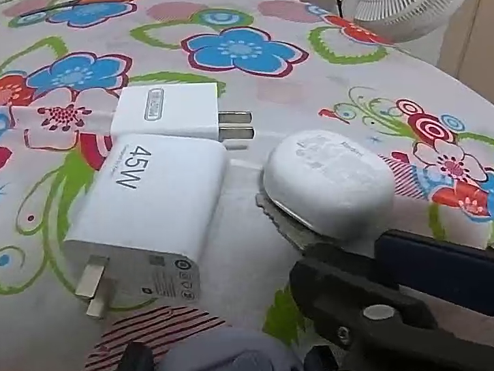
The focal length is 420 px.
Question: Would rotating the camera to the right push the white oval case at 326,183 further from the centre of view?
Answer: No.

Question: Which direction of camera yaw, right or left, would take the white oval case at 326,183 farther from the middle of the image?
Answer: Left.

